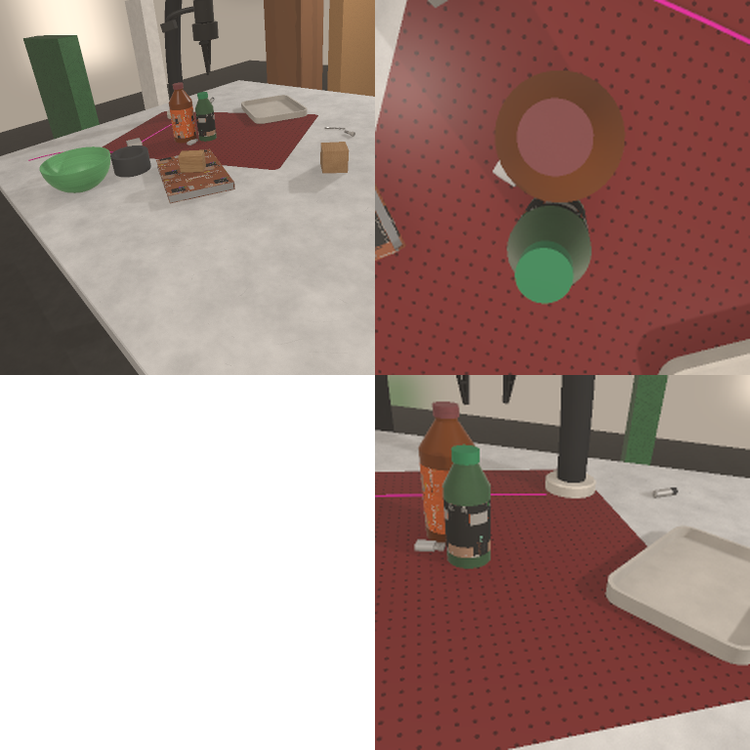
[INFO] lens-to-bottle @ 546,257 distance: 17.9 centimeters
[INFO] the surface at 389,257 camera range: 32.4 centimeters
[INFO] the surface at 732,43 range from camera: 29.2 centimeters
[INFO] range to the surface at 585,57: 29.7 centimeters
